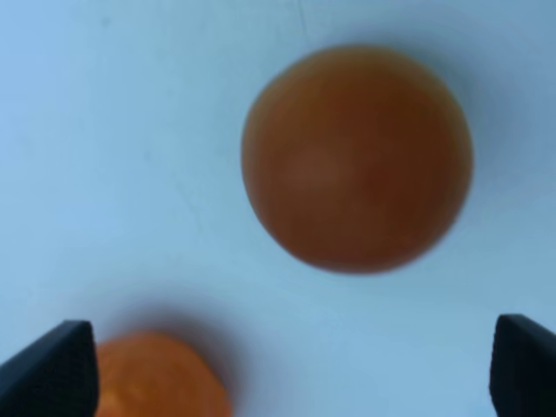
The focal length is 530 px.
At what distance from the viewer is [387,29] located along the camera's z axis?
17.9cm

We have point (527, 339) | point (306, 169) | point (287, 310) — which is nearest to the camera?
point (527, 339)

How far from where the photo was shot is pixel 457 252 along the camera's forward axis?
0.203m

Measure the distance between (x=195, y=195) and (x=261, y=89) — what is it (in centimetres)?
4.8

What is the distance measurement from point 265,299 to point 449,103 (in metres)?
0.103

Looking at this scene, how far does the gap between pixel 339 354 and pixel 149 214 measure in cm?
9.6

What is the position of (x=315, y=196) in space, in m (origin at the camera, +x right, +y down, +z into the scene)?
(0.011, -0.004, 0.156)

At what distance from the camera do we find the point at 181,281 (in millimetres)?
216

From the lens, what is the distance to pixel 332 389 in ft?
0.744

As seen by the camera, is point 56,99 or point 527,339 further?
point 56,99

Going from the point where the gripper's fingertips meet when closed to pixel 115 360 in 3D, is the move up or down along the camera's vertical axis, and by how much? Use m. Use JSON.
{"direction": "down", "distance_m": 0.024}

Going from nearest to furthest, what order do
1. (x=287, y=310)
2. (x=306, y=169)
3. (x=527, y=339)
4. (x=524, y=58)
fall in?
(x=527, y=339) < (x=306, y=169) < (x=524, y=58) < (x=287, y=310)

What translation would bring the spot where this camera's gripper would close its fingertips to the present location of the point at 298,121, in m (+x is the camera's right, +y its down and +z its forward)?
(0.003, -0.057, 0.041)

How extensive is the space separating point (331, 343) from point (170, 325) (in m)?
0.068

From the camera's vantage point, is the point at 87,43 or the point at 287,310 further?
the point at 287,310

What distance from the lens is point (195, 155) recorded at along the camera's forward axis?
199 millimetres

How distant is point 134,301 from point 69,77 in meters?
0.091

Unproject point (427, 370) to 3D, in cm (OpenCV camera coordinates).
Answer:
(6.1, 6.6, 22.0)

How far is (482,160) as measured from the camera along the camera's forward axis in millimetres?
191

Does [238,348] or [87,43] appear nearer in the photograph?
[87,43]

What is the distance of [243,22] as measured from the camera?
0.182 meters

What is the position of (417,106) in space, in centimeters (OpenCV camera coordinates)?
(4.0, -3.0, 15.6)

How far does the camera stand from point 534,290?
0.205m

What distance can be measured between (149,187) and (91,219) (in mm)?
28

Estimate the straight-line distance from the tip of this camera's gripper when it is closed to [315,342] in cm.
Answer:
10.4

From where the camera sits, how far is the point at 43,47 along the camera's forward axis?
189 millimetres

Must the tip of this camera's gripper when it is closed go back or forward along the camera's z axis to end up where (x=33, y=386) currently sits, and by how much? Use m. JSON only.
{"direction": "back", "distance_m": 0.027}
